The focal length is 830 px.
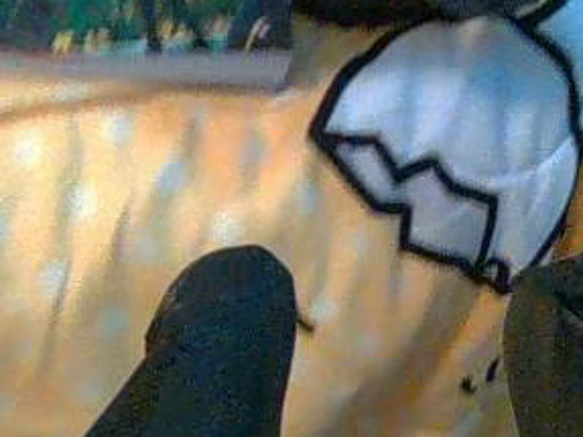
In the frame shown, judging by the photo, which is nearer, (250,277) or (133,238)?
(250,277)

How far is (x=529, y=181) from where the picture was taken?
32.0 centimetres

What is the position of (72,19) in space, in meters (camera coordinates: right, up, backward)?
(-0.073, 0.066, -0.284)

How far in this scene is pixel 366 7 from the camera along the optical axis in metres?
0.287

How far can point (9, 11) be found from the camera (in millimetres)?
284

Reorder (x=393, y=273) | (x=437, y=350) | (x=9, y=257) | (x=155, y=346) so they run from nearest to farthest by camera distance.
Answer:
(x=155, y=346) → (x=9, y=257) → (x=393, y=273) → (x=437, y=350)

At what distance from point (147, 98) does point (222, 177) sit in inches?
1.47

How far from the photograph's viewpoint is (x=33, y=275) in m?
0.277

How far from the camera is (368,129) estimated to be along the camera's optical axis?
0.984 feet

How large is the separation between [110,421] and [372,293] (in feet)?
0.811

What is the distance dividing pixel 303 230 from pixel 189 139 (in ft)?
0.169

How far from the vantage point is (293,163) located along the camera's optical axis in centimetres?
29.6

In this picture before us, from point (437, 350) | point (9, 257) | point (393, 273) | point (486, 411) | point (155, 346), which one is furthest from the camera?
point (486, 411)

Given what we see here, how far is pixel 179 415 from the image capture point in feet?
0.228

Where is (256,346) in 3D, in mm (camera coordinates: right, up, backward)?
(-3, -13, -82)

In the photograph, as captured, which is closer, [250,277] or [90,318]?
[250,277]

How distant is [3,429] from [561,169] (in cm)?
22.8

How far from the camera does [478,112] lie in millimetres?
307

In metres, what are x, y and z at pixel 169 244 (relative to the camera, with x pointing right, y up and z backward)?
(-0.041, -0.010, -0.288)

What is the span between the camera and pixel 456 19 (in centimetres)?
30.3

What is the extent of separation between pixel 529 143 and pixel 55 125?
0.172 meters

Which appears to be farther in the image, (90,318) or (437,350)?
(437,350)

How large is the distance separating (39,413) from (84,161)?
0.090 m
